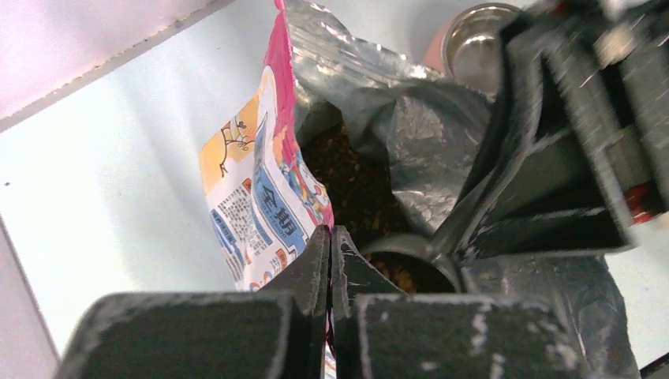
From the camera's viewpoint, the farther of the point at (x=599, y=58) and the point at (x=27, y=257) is the point at (x=27, y=257).
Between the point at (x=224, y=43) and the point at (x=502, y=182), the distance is 47 cm.
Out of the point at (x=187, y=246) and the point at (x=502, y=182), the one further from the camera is the point at (x=187, y=246).
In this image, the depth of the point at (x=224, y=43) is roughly 50 cm.
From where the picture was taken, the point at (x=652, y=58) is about 11 cm away.
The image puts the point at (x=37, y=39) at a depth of 43 cm.
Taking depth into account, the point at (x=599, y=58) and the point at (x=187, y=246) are 47 cm apart.
